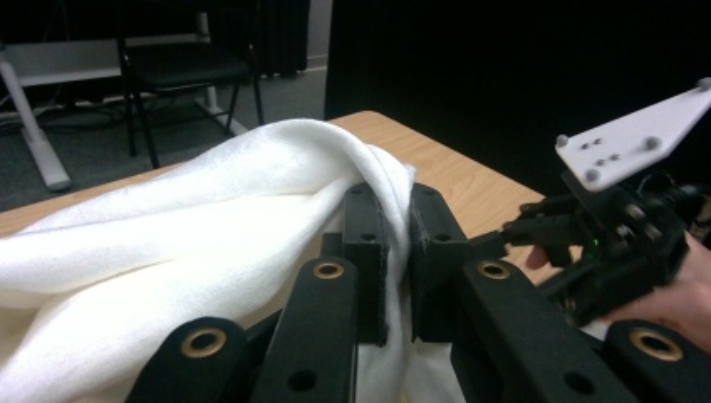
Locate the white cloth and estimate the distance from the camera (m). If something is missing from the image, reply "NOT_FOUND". column 277, row 193, 0.13m
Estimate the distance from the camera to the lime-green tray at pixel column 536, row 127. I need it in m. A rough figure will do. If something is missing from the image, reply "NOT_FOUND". NOT_FOUND
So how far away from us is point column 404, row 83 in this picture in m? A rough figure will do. about 1.22m
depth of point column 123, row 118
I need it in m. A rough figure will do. about 1.78m
